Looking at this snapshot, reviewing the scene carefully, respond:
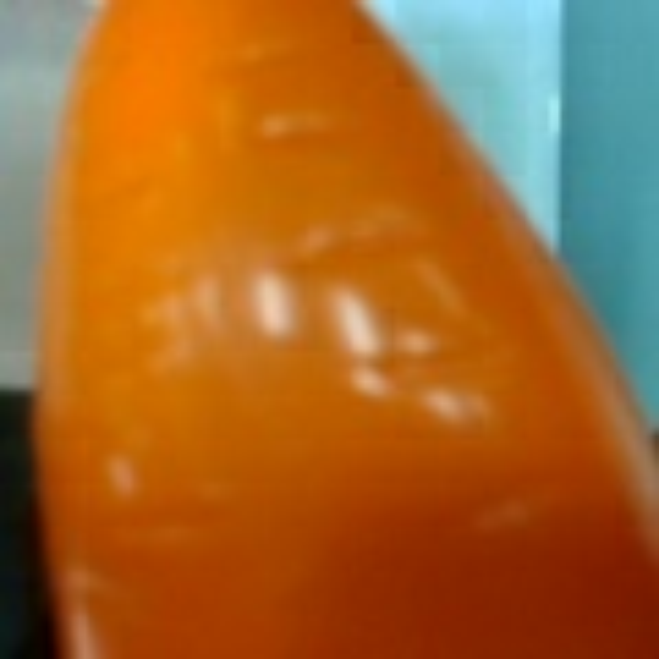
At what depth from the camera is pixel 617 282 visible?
0.156 meters

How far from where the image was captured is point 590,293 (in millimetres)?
157

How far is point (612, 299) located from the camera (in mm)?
157

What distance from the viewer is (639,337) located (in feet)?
0.516

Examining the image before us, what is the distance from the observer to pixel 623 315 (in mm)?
157

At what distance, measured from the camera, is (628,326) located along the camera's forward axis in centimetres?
15.7

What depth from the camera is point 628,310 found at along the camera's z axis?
15.6 centimetres

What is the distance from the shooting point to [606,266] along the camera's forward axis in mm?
155
